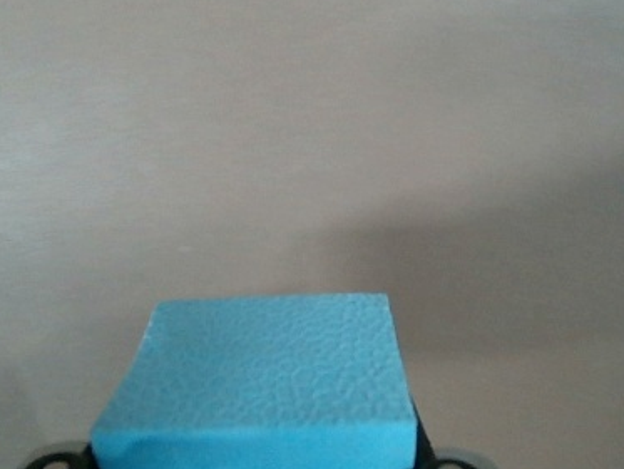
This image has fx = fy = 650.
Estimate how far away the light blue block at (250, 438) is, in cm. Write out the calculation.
Physical span ≈ 5.7 cm
Edges: (92, 441), (415, 435)
Span in the image = √((415 - 92)² + (441 - 435)²) = 323 px
Distance from the camera = focal length · physical span / span in the image = 650 · 5.7 / 323 = 11.5 cm
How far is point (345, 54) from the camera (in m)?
0.24
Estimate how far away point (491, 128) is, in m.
0.24
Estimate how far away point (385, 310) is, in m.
0.16
